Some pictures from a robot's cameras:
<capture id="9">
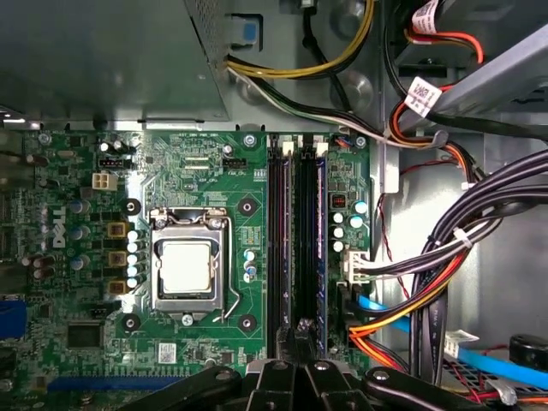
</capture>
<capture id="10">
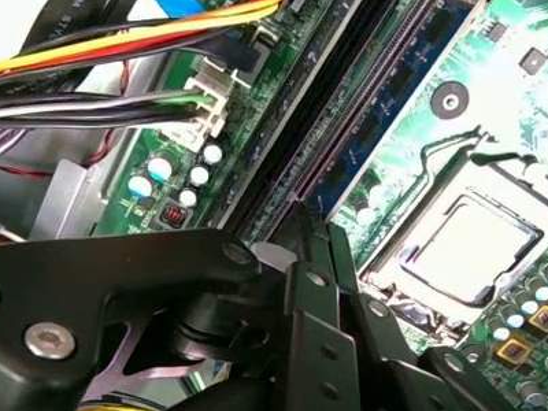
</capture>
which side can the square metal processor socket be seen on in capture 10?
Right

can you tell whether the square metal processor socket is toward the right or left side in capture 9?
Left

